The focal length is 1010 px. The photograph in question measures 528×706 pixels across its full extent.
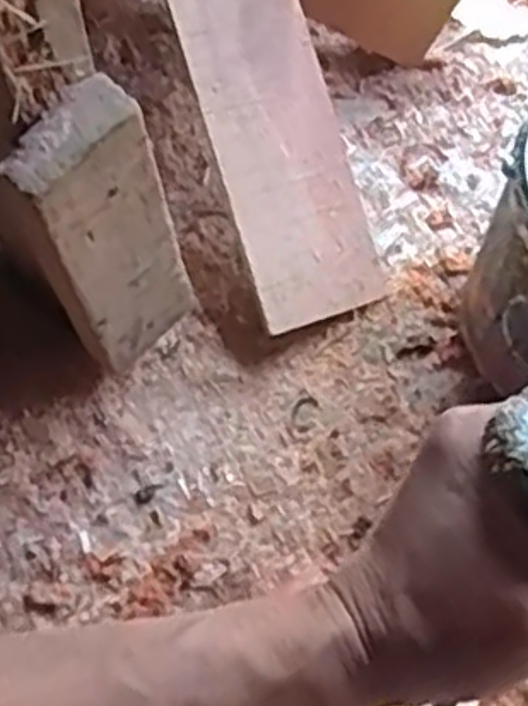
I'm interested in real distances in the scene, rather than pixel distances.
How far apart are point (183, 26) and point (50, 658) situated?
51.1cm

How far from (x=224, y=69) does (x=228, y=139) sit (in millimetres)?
53

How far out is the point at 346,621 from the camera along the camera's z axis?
339 millimetres

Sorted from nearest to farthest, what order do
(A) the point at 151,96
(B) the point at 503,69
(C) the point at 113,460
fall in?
(C) the point at 113,460 < (A) the point at 151,96 < (B) the point at 503,69

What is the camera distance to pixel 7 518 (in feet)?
2.25

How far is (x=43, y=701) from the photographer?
317 millimetres

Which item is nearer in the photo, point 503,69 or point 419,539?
point 419,539

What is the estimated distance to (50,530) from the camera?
687mm

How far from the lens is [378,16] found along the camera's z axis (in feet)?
2.83

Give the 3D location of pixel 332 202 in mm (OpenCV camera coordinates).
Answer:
(52, -115, 766)

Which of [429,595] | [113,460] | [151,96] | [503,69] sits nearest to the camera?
[429,595]

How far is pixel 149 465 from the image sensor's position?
0.71 m

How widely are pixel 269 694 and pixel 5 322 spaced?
1.458ft

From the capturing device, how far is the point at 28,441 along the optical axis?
0.70 m

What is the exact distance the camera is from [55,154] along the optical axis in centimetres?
48.9

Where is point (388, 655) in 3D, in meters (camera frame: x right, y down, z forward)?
(0.039, 0.095, 0.333)

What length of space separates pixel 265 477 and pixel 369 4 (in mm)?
422

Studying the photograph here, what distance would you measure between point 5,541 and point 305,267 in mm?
282

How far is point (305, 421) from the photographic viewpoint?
74.1 cm

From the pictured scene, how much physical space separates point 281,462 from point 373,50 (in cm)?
38.7

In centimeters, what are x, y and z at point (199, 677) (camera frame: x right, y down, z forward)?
(-2.0, 10.0, 32.8)

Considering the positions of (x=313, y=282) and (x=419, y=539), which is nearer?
(x=419, y=539)

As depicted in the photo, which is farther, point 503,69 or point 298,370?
point 503,69
